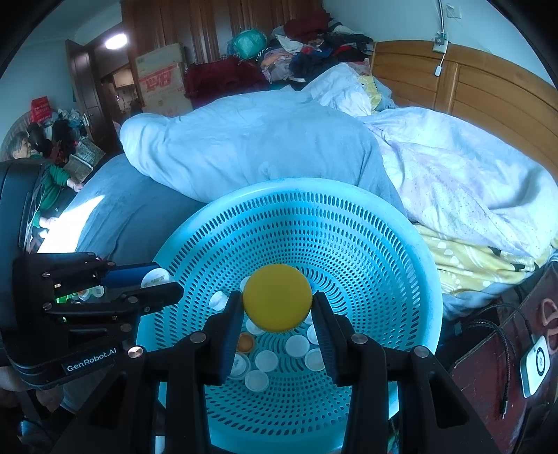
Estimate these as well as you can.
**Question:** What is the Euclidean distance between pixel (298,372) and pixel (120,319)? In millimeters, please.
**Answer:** About 234mm.

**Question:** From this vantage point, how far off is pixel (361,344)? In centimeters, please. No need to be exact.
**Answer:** About 7cm.

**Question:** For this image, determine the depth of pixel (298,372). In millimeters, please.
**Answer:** About 248mm.

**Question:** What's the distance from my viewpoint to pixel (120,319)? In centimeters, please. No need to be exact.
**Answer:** About 10cm.

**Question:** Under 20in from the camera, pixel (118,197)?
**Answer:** Nope.

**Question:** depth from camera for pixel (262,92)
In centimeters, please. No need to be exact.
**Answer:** About 103cm.

